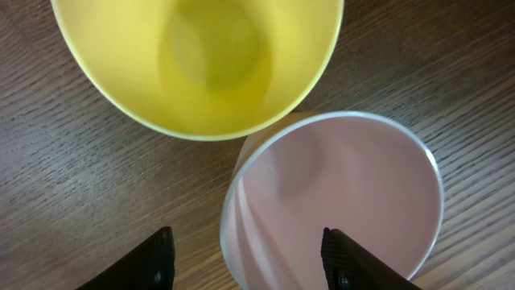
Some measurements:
If the camera had to face the pink cup at (336, 170) squarely, which way would it rotate, left or right?
a: left b: right
Answer: b
Quick one: tapping the pink cup at (336, 170) to move it farther from the yellow cup at (206, 65). left or right side, as seen in the image?
a: left b: right
Answer: a
Trimming the image upward from its lower edge, which of the pink cup at (336, 170) or the yellow cup at (206, 65) is the first to be trimmed off?
a: the yellow cup b: the pink cup
Answer: b
